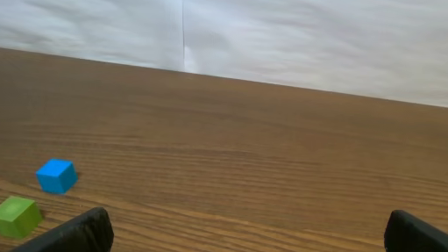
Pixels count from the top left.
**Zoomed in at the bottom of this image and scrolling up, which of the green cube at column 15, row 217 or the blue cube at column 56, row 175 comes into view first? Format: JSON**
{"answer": "the green cube"}

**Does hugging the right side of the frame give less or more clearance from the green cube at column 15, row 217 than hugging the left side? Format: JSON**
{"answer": "more"}

